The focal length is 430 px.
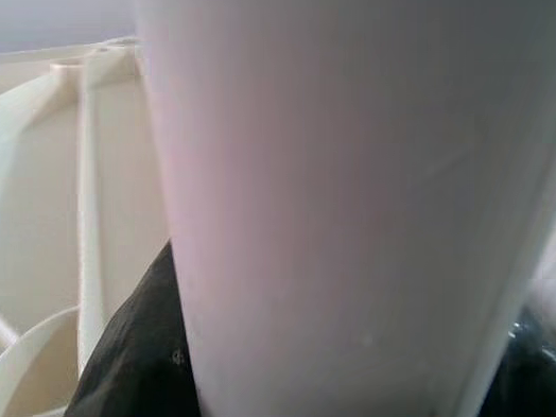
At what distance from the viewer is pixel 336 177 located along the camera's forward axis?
0.05 metres

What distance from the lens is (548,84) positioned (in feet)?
0.18

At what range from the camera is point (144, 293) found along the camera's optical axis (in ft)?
0.21

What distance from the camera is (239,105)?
0.170ft

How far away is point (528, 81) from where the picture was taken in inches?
1.94

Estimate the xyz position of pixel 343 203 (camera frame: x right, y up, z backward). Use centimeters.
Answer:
(0.8, 0.1, -5.1)

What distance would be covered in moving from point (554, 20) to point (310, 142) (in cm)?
3.1

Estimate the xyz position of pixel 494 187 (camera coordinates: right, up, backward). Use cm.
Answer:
(2.7, 0.3, -5.3)

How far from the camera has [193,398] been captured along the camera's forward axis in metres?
0.06

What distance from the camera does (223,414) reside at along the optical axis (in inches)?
2.42

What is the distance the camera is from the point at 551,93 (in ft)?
0.26

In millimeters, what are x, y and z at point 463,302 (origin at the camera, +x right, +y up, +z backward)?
(24, -12, -57)

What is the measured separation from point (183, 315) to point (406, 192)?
0.04 m

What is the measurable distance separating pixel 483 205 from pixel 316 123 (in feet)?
0.08

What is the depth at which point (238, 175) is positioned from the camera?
5.5 centimetres

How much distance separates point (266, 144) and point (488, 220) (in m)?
0.03

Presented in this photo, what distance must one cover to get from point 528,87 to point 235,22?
3.5 cm
